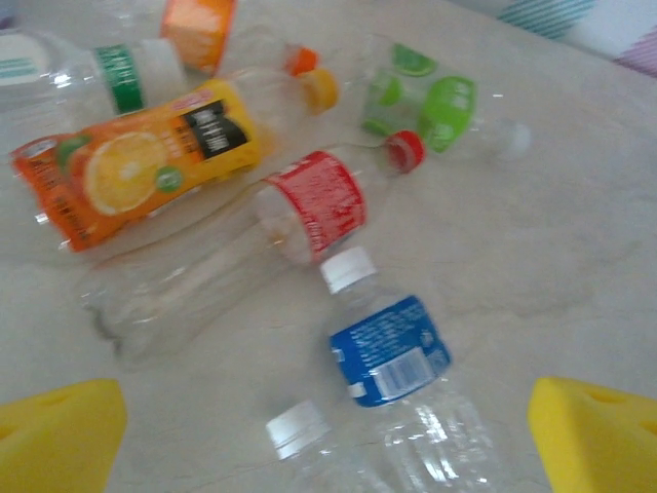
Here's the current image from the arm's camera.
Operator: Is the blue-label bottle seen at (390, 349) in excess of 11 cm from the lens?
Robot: Yes
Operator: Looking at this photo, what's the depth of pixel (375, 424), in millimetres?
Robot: 264 mm, roughly.
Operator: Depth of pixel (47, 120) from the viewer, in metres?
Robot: Looks like 0.261 m.
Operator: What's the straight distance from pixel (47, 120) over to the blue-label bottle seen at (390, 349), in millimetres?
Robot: Just about 261 mm.
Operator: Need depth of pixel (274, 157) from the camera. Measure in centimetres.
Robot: Somewhere near 30.6 cm.
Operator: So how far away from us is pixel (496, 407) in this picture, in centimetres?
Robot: 29.4 cm or so.
